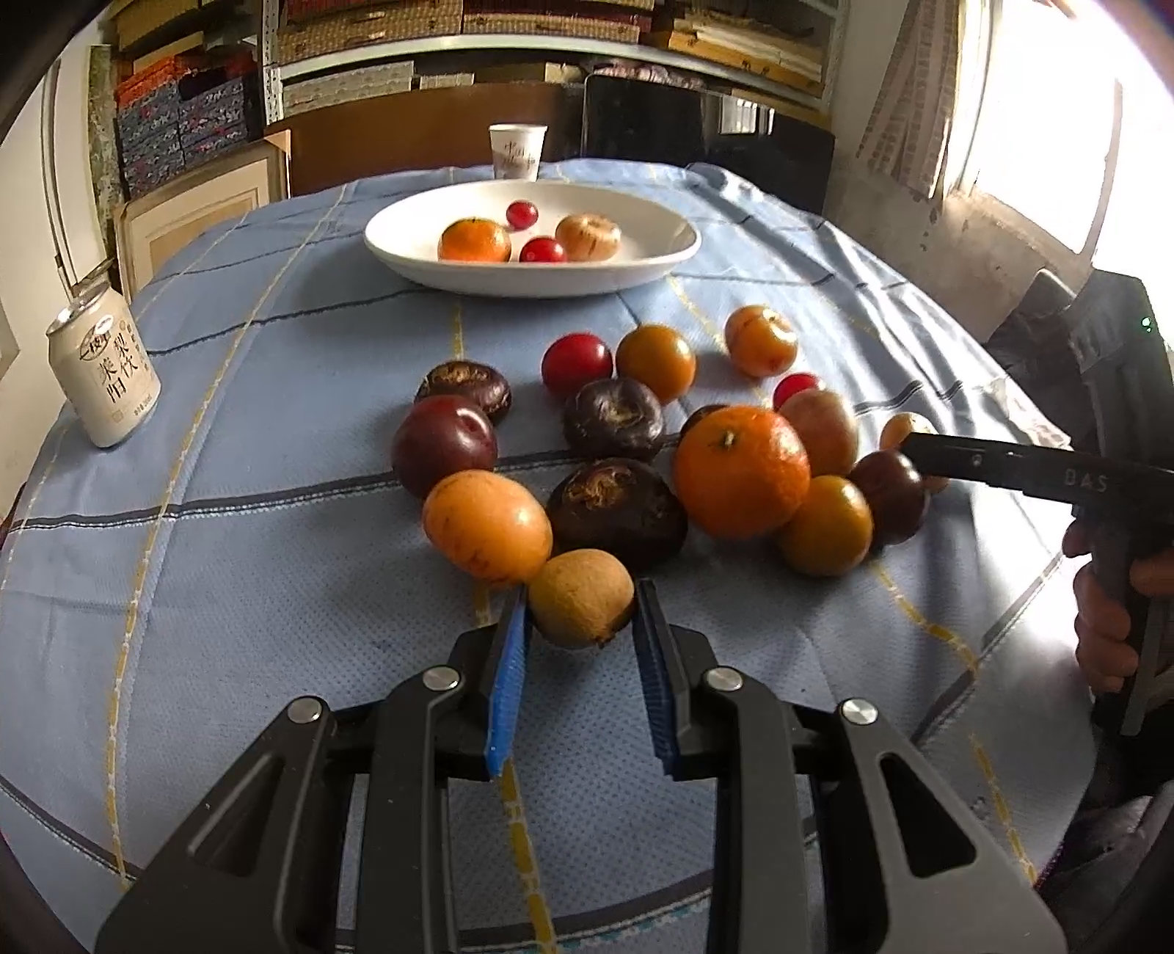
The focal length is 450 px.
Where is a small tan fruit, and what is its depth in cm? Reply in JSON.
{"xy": [580, 597], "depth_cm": 11.1}
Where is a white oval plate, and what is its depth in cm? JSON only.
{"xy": [454, 275], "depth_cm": 22.8}
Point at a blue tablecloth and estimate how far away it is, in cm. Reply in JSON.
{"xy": [243, 558], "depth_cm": 14.0}
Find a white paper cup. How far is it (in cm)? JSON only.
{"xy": [519, 152], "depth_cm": 44.0}
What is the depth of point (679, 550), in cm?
15.1
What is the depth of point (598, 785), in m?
0.102
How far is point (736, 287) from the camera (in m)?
0.326
